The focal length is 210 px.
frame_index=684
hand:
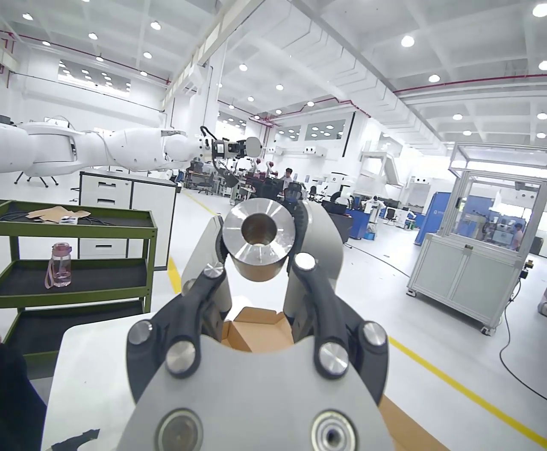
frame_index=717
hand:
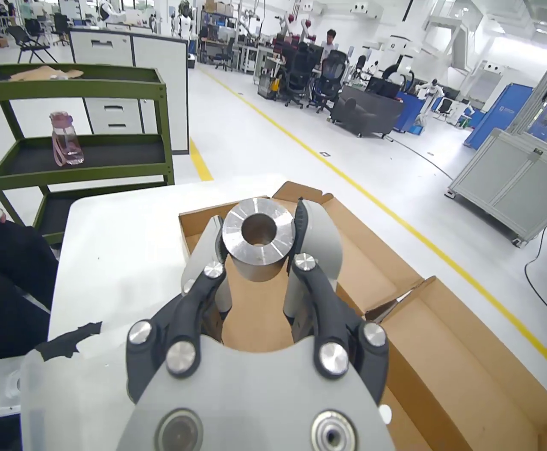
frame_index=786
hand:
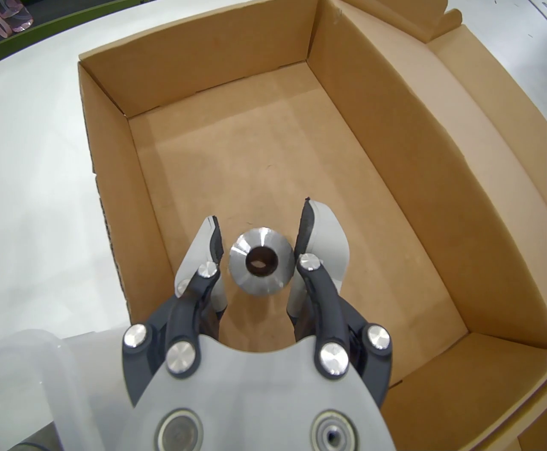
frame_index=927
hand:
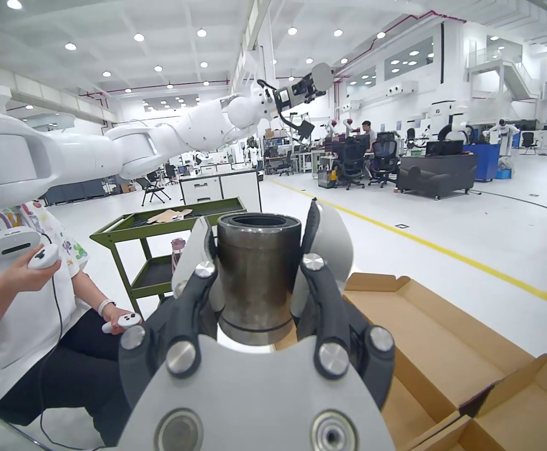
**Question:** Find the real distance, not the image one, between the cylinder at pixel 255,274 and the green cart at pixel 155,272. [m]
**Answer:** Taking depth into account, the cylinder at pixel 255,274 and the green cart at pixel 155,272 are 1.35 meters apart.

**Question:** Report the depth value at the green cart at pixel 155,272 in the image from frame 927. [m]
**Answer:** The green cart at pixel 155,272 in the image from frame 927 appears at a camera distance of 1.24 meters.

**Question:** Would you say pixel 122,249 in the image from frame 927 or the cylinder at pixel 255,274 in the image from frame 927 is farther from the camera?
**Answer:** In terms of distance to the camera, between pixel 122,249 in the image from frame 927 and the cylinder at pixel 255,274 in the image from frame 927 the larger belongs to pixel 122,249 in the image from frame 927.

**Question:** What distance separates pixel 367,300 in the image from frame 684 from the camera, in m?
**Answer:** Seen from the camera, pixel 367,300 in the image from frame 684 lies at a depth of 2.12 meters.

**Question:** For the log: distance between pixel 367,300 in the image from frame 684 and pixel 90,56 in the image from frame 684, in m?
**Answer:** Pixel 367,300 in the image from frame 684 and pixel 90,56 in the image from frame 684 are 9.23 meters apart.

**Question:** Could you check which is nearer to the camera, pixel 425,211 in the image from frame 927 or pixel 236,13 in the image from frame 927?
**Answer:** Of pixel 425,211 in the image from frame 927 and pixel 236,13 in the image from frame 927, the one in front from the camera's view is pixel 425,211 in the image from frame 927.

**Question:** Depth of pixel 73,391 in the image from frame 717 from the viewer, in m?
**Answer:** The z-distance from the camera to pixel 73,391 in the image from frame 717 is 0.24 meters.

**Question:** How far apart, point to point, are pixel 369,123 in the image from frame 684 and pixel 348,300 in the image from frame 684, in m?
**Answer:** The real-world distance between pixel 369,123 in the image from frame 684 and pixel 348,300 in the image from frame 684 is approximately 5.68 meters.

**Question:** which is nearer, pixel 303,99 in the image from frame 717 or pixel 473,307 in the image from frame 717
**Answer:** Of the two, pixel 303,99 in the image from frame 717 and pixel 473,307 in the image from frame 717, the one nearest the camera is pixel 473,307 in the image from frame 717.

